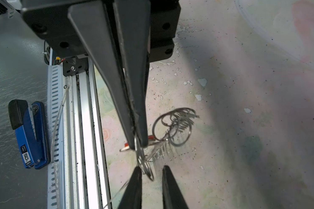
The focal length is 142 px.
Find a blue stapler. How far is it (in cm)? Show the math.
Position in the image: (28, 133)
Opposite edges: (24, 100), (33, 167)
Size in pixels = sqrt((33 - 24)^2 + (167 - 100)^2) = 68 px
Actual size ≈ 14.7 cm
Depth = focal length * actual size / size in pixels = 142 * 14.7 / 68 = 30.7 cm
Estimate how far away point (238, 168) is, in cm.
25.7
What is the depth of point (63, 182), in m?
0.304
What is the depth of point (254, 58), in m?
0.319
